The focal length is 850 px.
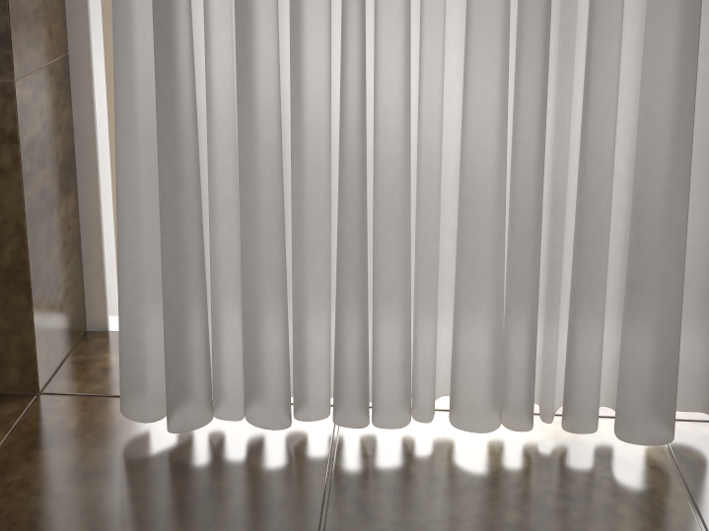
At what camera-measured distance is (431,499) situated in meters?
0.86

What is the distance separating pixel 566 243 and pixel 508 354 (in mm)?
122

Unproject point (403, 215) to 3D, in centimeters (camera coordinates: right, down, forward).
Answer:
(5, -5, 82)

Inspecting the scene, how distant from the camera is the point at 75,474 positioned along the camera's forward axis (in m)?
0.89

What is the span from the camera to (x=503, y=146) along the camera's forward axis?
789 millimetres

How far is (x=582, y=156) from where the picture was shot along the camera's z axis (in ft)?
2.61

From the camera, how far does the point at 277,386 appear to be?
0.89 metres

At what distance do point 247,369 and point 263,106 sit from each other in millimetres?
272

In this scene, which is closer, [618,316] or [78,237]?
[618,316]

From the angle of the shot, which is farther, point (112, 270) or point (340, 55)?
point (112, 270)

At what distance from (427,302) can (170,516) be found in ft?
0.98

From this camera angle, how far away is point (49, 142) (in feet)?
3.13

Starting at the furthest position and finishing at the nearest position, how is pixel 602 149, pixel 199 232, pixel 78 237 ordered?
pixel 78 237 → pixel 199 232 → pixel 602 149

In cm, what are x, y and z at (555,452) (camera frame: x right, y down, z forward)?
(20, 18, 92)

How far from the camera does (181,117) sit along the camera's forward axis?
2.57 feet

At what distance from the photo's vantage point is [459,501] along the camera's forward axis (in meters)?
0.85

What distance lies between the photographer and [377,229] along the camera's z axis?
828 mm

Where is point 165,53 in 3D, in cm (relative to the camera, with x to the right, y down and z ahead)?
(-17, -19, 76)

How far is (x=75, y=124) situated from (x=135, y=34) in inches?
11.4

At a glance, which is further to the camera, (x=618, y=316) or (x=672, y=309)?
(x=618, y=316)

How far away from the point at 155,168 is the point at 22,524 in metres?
0.33

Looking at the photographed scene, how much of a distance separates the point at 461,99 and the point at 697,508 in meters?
0.43

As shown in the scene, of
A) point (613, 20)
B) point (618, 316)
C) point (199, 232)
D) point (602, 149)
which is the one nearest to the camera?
point (613, 20)
